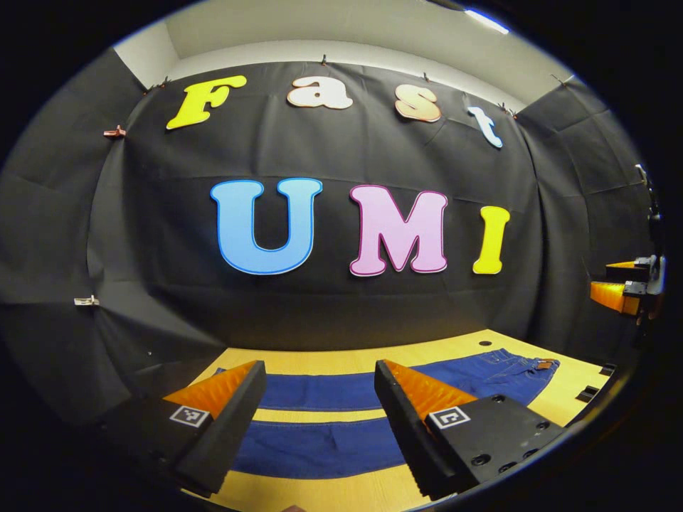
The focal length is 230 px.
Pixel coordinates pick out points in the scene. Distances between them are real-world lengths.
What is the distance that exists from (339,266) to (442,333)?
1.693 ft

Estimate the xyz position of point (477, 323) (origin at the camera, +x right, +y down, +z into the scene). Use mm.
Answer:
(581, 319, 804)

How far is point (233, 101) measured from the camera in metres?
0.553

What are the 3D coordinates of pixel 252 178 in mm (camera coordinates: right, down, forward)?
(-252, -259, 588)

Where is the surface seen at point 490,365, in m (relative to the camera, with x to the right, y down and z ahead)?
(0.454, 0.360, 0.496)

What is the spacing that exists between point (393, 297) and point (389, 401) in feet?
2.070

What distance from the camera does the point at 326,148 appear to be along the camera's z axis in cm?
62.6

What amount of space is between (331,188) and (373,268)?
0.298 m

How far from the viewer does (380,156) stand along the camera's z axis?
660 mm

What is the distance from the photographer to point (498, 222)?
0.774 meters

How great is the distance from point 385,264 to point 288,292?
311 millimetres

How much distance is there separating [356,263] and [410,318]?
0.982 feet

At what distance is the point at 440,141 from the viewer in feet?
2.293

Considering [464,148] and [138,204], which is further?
[464,148]

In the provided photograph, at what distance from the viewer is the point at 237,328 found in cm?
63.9

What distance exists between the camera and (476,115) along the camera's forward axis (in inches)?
28.85

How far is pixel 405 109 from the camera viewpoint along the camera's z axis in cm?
66.7

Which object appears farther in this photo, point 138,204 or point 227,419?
point 138,204

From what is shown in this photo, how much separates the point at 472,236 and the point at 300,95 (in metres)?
0.844

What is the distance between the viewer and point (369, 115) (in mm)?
647
